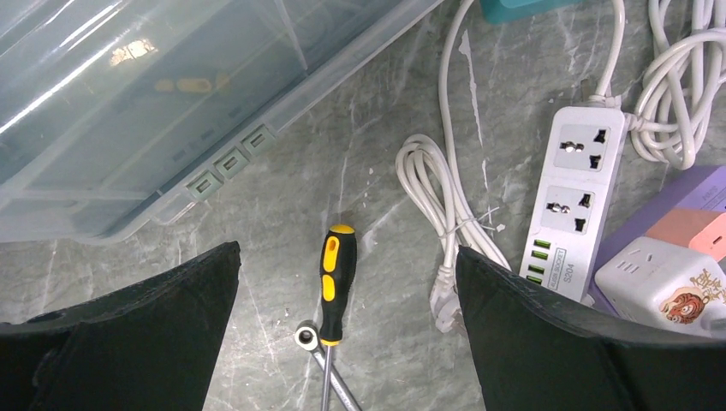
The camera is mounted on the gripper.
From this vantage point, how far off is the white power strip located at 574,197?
28.7 centimeters
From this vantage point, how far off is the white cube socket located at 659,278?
25.6 centimeters
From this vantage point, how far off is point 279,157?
31.9 centimeters
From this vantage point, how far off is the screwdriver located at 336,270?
30.0 centimeters
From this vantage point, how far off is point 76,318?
7.4 centimeters
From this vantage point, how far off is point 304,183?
32.2 centimeters
